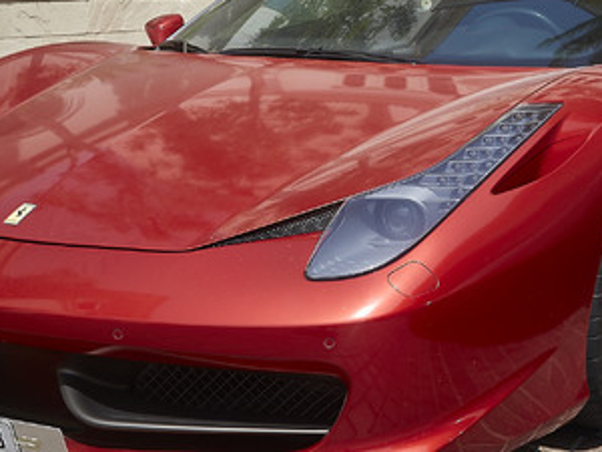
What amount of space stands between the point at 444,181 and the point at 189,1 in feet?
23.0

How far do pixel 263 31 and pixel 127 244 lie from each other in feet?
4.77

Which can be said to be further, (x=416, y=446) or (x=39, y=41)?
(x=39, y=41)

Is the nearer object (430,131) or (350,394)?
(350,394)

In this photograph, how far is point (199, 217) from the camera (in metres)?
2.10

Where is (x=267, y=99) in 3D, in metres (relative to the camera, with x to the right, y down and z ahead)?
(-0.09, -0.34, 2.65)

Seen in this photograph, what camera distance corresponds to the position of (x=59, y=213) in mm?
2206

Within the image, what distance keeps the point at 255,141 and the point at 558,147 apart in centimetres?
72

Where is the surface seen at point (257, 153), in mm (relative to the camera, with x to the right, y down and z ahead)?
(-101, -171, 2324)

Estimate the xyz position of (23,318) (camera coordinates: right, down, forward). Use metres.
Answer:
(-0.54, 0.18, 1.97)

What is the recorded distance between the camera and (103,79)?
10.0 ft

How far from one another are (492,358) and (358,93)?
903mm

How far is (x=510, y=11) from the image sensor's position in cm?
303

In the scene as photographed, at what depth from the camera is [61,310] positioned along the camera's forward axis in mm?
1946

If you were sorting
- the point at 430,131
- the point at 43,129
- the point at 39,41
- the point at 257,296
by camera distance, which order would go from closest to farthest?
the point at 257,296
the point at 430,131
the point at 43,129
the point at 39,41

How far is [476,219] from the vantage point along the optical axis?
1.99 meters

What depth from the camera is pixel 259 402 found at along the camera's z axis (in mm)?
1994

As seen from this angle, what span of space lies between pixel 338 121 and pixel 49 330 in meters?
0.88

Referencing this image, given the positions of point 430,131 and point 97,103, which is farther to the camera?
point 97,103

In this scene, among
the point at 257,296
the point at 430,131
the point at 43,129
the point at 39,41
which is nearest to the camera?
the point at 257,296

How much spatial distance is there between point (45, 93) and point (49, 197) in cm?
82

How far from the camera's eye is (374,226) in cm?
197

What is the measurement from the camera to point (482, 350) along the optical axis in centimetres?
199
